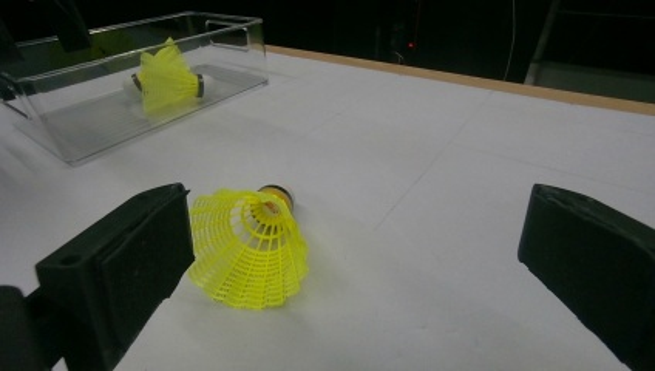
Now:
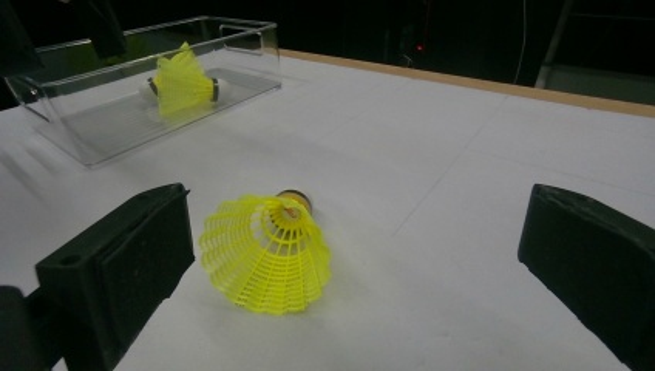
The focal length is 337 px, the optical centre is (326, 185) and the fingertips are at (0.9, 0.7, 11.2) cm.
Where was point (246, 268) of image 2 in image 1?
[225, 263]
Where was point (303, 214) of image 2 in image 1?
[283, 209]
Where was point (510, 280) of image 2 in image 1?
[495, 273]
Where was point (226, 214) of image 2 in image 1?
[204, 209]
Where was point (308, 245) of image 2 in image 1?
[288, 240]
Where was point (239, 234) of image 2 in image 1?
[218, 229]
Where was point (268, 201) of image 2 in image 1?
[247, 196]
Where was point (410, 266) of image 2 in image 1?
[391, 260]
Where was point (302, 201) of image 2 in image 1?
[282, 196]
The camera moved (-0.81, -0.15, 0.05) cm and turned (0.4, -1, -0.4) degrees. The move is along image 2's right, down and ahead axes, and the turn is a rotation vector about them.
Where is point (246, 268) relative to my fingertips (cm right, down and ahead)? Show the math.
In image 1: (225, 263)
Lens distortion: small
Corrected for the turn = (225, 263) rotated by (-0.4, 1, 0.4) degrees = (231, 264)
Disparity in x = 231 − 246 = -15 px
Pixels from centre = 231 − 326 = -95 px
Depth = (focal length × move right − pixels from centre × move ahead) / disparity = (337 × (-0.81) − (-95) × 0.05) / (-15) = (-272.97 − (-4.75)) / (-15) = -268.22 / (-15) = 17.9 cm
Right of the camera = (x − centre x) × depth / focal length = (246 − 326) × 17.9 / 337 = -4.2 cm
Down from the camera = (y − centre y) × depth / focal length = (268 − 185) × 17.9 / 337 = 4.4 cm
From the fingertips = (right, down, depth) − fingertips = (-4.2, 4.4, 17.9) − (0.9, 0.7, 11.2) = (-5.1, 3.7, 6.7) cm
Is that point where the fingertips would close? no
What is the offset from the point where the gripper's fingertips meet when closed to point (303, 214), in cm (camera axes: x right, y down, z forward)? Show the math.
In image 1: (283, 209)
Lens distortion: small
Corrected for the turn = (283, 209) rotated by (-0.4, 1, 0.4) degrees = (289, 211)
Disparity in x = 289 − 303 = -14 px
Pixels from centre = 289 − 326 = -37 px
Depth = (focal length × move right − pixels from centre × move ahead) / disparity = (337 × (-0.81) − (-37) × 0.05) / (-14) = (-272.97 − (-1.85)) / (-14) = -271.12 / (-14) = 19.4 cm
Right of the camera = (x − centre x) × depth / focal length = (303 − 326) × 19.4 / 337 = -1.3 cm
Down from the camera = (y − centre y) × depth / focal length = (214 − 185) × 19.4 / 337 = 1.7 cm
From the fingertips = (right, down, depth) − fingertips = (-1.3, 1.7, 19.4) − (0.9, 0.7, 11.2) = (-2.2, 1.0, 8.2) cm
Is that point where the fingertips would close? no
